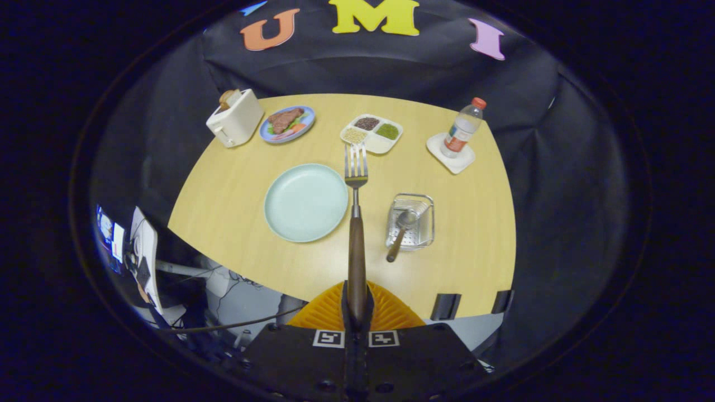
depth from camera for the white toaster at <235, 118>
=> 0.390 metres
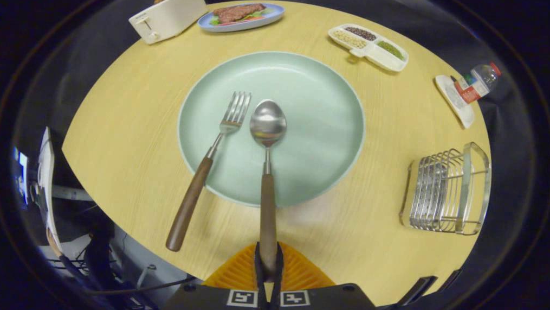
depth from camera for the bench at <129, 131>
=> 0.201 metres
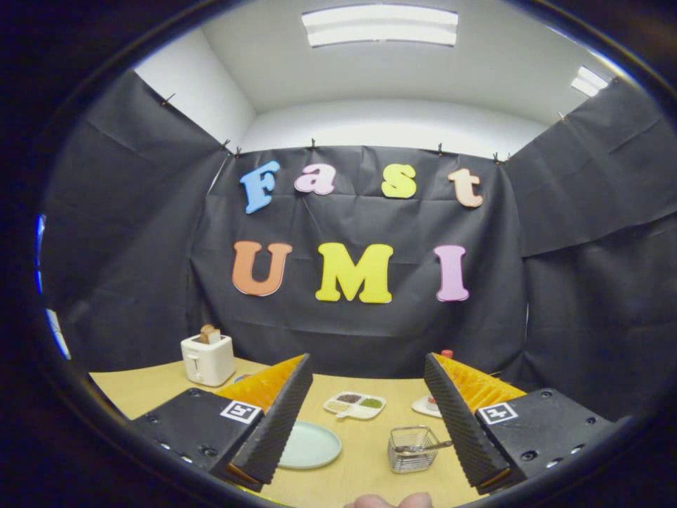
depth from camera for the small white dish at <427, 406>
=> 0.460 metres
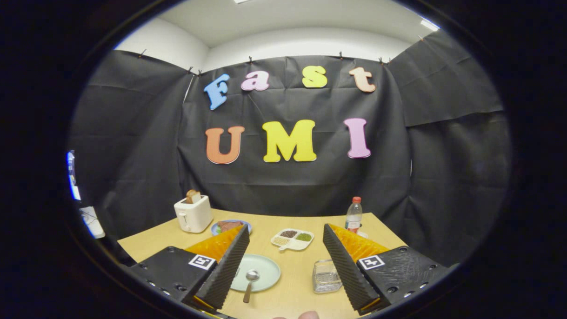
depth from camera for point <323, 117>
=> 0.940 metres
